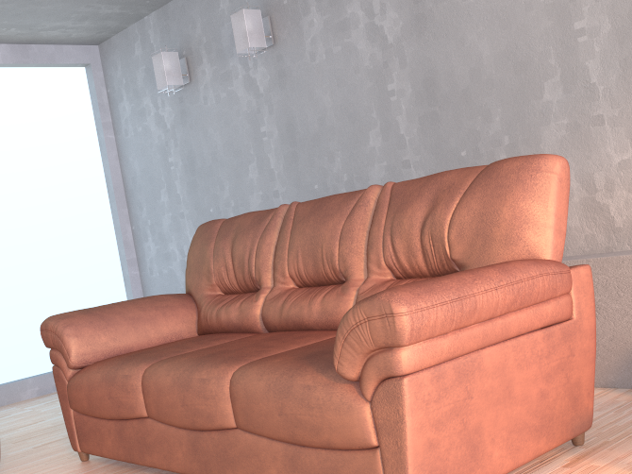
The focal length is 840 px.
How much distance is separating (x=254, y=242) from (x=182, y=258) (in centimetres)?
237

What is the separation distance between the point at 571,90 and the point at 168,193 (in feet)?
10.4

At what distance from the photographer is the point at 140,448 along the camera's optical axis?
3.14m

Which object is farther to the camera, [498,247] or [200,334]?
[200,334]

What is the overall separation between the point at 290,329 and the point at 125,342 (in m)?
0.80

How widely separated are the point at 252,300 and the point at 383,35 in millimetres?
1604

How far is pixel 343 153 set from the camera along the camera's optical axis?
4.60 m

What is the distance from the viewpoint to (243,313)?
353 centimetres

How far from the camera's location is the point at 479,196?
276 cm

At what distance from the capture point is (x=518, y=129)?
378 centimetres

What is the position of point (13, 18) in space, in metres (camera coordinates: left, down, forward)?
(1.92, -1.39, 5.34)

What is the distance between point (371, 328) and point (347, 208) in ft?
3.91

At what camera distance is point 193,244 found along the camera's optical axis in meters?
4.04

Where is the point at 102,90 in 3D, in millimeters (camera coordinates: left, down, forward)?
(1618, -1108, 6345)

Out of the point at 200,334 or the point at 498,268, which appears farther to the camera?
the point at 200,334

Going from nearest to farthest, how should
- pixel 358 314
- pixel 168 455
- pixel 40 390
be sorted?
pixel 358 314, pixel 168 455, pixel 40 390

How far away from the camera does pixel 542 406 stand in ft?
8.22

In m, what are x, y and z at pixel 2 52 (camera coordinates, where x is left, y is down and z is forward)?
(2.19, -1.29, 5.85)

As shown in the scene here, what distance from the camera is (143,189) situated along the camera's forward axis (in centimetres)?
617

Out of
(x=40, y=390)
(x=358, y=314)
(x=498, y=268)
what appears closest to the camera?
(x=358, y=314)

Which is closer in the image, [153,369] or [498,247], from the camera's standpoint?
[498,247]

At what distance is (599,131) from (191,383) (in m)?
1.97

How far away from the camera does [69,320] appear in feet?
11.7
